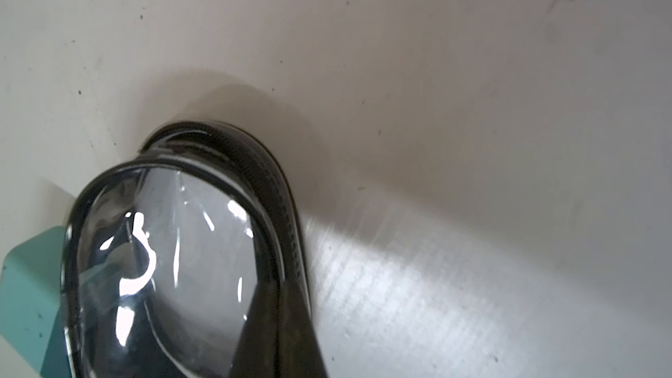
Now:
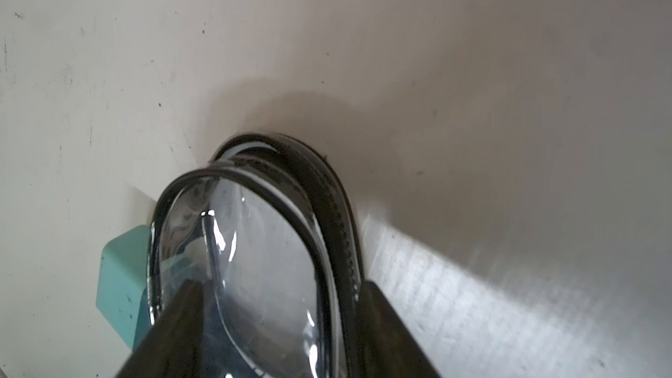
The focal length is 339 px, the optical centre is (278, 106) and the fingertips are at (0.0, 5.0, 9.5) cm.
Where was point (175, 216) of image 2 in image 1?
[98, 215]
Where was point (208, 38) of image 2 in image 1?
[146, 24]
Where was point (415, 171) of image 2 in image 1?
[357, 186]
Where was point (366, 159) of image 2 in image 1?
[313, 171]
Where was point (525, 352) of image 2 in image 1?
[436, 353]
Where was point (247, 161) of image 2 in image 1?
[186, 148]
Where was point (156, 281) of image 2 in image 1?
[73, 296]
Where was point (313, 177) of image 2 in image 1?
[258, 168]
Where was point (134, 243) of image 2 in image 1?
[47, 250]
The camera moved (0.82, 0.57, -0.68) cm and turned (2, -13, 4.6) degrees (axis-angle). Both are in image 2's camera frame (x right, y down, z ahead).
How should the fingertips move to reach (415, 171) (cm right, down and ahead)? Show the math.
Match in image 1: (357, 186)
Lens distortion: small
Without the rotation = (357, 186) rotated by (-2, 13, -4.6) degrees = (453, 196)
Disparity in x = 453 − 415 = 38 px
Pixels from centre = 453 − 278 = 175 px
Depth = (focal length × move right − pixels from centre × move ahead) ÷ disparity = (339 × 0.82 − 175 × (-0.68)) ÷ 38 = (277.98 − (-119)) ÷ 38 = 396.98 ÷ 38 = 10.4 cm
Right of the camera = (x − centre x) × depth ÷ focal length = (415 − 278) × 10.4 ÷ 339 = 4.2 cm
Down from the camera = (y − centre y) × depth ÷ focal length = (171 − 106) × 10.4 ÷ 339 = 2.0 cm
Offset = (right, down, depth) − fingertips = (4.2, 2.0, 10.4) − (0.0, 5.0, 9.5) = (4.2, -3.0, 0.9) cm
Between the fingers? no
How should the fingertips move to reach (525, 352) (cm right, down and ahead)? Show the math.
Match in image 1: (436, 353)
Lens distortion: small
Without the rotation = (436, 353) rotated by (-2, 13, -4.6) degrees = (575, 394)
Disparity in x = 575 − 525 = 50 px
Pixels from centre = 575 − 278 = 297 px
Depth = (focal length × move right − pixels from centre × move ahead) ÷ disparity = (339 × 0.82 − 297 × (-0.68)) ÷ 50 = (277.98 − (-201.96)) ÷ 50 = 479.94 ÷ 50 = 9.6 cm
Right of the camera ≈ 7.0 cm
Down from the camera ≈ 6.5 cm
Offset = (right, down, depth) − fingertips = (7.0, 6.5, 9.6) − (0.0, 5.0, 9.5) = (7.0, 1.5, 0.1) cm
Between the fingers? no
